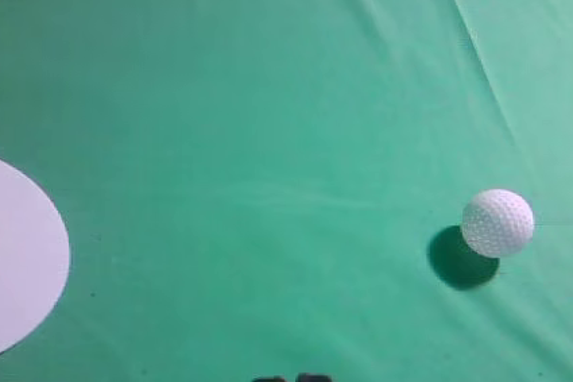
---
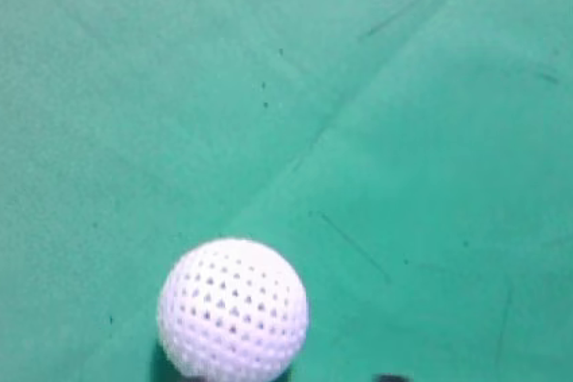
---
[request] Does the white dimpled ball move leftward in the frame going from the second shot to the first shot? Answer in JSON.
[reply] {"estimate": "no"}
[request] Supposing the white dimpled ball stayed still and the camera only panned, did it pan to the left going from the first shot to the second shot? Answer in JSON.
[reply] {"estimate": "no"}
